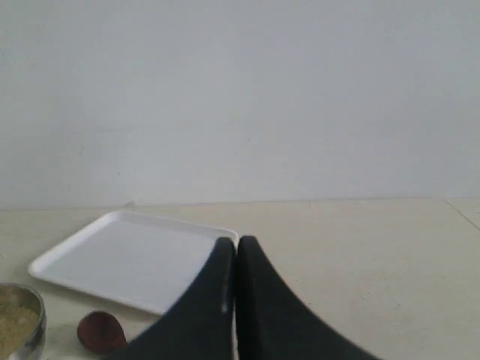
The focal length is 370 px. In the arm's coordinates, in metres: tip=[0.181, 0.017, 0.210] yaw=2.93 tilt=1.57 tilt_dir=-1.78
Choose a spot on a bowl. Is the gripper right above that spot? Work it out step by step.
Bowl: pixel (13, 294)
Where the gripper would land: below the picture
Gap right in the picture ≈ -0.245 m
Gap up in the picture ≈ 0.222 m
Picture right, in the arm's axes = (cos(yaw), sin(yaw)) = (cos(2.93), sin(2.93)) = (-0.978, 0.210)
Picture up, in the arm's axes = (-sin(yaw), cos(yaw)) = (-0.210, -0.978)
Move = gap right × picture right + gap up × picture up = -0.245 × (-0.978, 0.210) + 0.222 × (-0.210, -0.978) = (0.193, -0.269) m
Target = tip + move = (0.181, 0.017) + (0.193, -0.269) = (0.374, -0.252) m
Length of the move = √(0.193² + (-0.269)²) = 0.331 m
Lined up (within 0.02 m)? 0.331 ≥ 0.02, so no
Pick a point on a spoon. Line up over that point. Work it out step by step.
Spoon: pixel (100, 333)
Where the gripper would land: below the picture
Gap right in the picture ≈ -0.159 m
Gap up in the picture ≈ 0.212 m
Picture right, in the arm's axes = (cos(yaw), sin(yaw)) = (cos(2.93), sin(2.93)) = (-0.978, 0.210)
Picture up, in the arm's axes = (-sin(yaw), cos(yaw)) = (-0.210, -0.978)
Move = gap right × picture right + gap up × picture up = -0.159 × (-0.978, 0.210) + 0.212 × (-0.210, -0.978) = (0.111, -0.241) m
Target = tip + move = (0.181, 0.017) + (0.111, -0.241) = (0.292, -0.224) m
Length of the move = √(0.111² + (-0.241)²) = 0.265 m
Lined up to begin with (within 0.02 m)? 0.265 ≥ 0.02, so no
